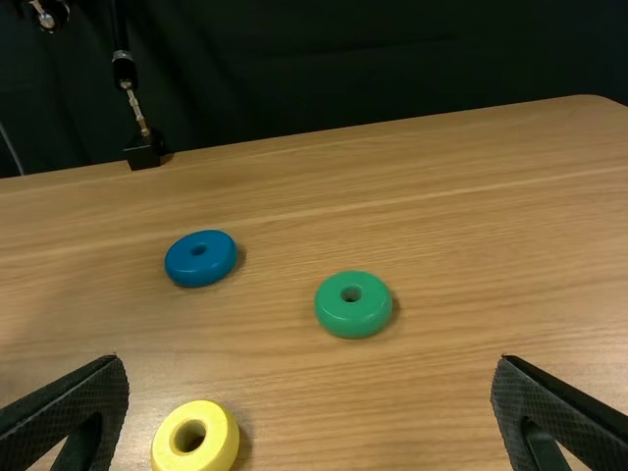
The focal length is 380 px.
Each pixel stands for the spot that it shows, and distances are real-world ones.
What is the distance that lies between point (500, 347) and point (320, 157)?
346 mm

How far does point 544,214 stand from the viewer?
36.2 cm

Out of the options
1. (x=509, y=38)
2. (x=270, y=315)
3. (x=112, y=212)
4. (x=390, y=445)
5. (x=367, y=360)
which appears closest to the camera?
(x=390, y=445)

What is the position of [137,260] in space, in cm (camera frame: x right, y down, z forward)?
(-17.4, 2.4, 38.8)

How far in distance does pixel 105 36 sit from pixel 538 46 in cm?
70.3

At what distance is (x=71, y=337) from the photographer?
0.314m

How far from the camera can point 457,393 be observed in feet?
0.765

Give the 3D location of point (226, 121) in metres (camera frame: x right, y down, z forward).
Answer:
(-0.152, -0.217, 0.711)

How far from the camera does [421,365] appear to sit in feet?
0.827

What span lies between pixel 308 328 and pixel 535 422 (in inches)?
8.66

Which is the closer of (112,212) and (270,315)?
(270,315)

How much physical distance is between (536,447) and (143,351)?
0.913 ft

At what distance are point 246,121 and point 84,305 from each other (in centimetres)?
46.8

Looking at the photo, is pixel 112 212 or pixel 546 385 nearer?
pixel 546 385

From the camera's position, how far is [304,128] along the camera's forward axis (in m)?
0.710

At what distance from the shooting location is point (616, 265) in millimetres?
300

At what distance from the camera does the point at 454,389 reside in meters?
0.236

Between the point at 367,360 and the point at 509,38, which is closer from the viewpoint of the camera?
the point at 367,360

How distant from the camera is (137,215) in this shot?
464mm

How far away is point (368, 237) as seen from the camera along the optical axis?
0.369 metres

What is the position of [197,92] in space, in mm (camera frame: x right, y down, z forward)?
(-198, -261, 683)

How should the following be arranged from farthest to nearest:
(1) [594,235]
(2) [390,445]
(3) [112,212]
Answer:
1. (3) [112,212]
2. (1) [594,235]
3. (2) [390,445]
